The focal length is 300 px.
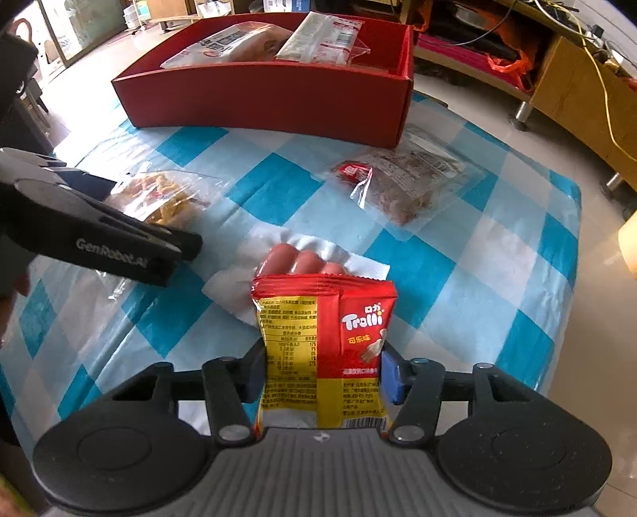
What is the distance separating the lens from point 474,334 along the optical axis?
0.167 metres

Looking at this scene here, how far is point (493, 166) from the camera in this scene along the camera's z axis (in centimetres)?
22.9

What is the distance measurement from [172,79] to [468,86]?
0.952 m

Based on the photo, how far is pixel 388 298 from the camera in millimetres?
137

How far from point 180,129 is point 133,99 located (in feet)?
0.219

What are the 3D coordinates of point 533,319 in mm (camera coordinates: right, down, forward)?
(150, 31, 169)

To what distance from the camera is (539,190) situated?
221mm

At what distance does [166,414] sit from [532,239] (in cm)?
25.8

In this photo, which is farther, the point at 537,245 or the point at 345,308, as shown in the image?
the point at 537,245

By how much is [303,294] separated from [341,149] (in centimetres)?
14.6

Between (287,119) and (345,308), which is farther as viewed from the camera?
(287,119)

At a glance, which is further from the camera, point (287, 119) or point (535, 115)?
point (535, 115)

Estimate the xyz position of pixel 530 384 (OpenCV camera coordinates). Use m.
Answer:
(0.141, 0.074, 0.154)

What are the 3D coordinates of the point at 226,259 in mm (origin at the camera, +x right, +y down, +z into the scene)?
(-61, -11, 186)

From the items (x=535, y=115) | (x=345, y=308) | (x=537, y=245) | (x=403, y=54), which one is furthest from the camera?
(x=535, y=115)

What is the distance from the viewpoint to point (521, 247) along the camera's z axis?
0.192m

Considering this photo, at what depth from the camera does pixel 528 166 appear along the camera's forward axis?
237 mm

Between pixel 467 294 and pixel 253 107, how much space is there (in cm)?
22.0

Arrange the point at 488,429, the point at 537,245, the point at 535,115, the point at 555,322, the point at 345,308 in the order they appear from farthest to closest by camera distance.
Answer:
the point at 535,115
the point at 537,245
the point at 555,322
the point at 345,308
the point at 488,429

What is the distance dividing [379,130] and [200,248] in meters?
0.161

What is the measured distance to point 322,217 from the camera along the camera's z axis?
200 millimetres

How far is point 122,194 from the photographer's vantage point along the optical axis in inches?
6.81

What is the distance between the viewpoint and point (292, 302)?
0.450ft
